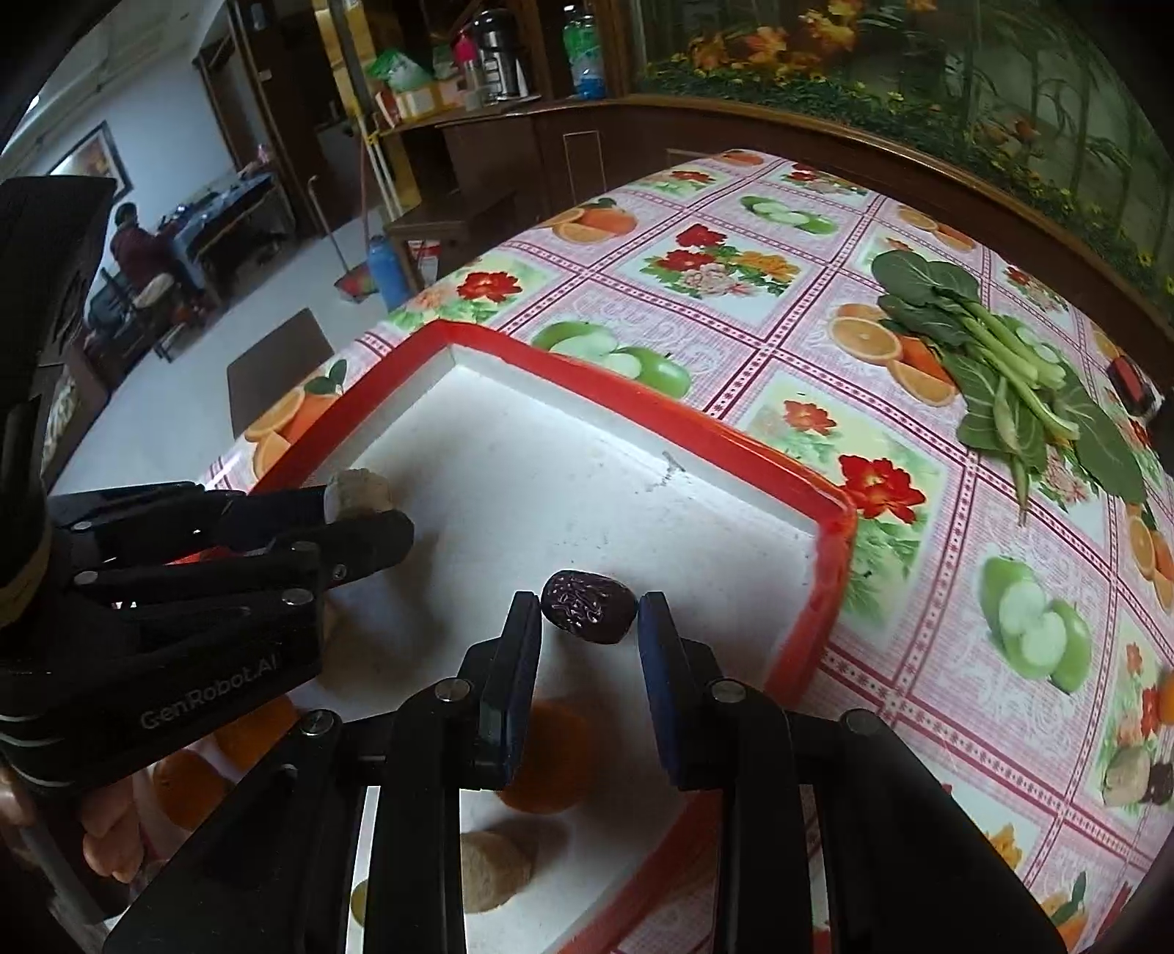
When painting this scene from back to front, would the dark fruit seen at 593,607 be painted after the orange seen at 870,343?
yes
Which side of the orange seen at 870,343, left or right in the camera view, faces away from the dark fruit seen at 593,607?
right
Which has fewer pixel columns between it and the image's left edge: the orange seen at 870,343 or the dark fruit seen at 593,607?
the dark fruit
Suppose a depth-based mist overlay is applied to the picture. Which of the dark fruit seen at 593,607 or the orange seen at 870,343 would be hidden more by the mist?
the orange
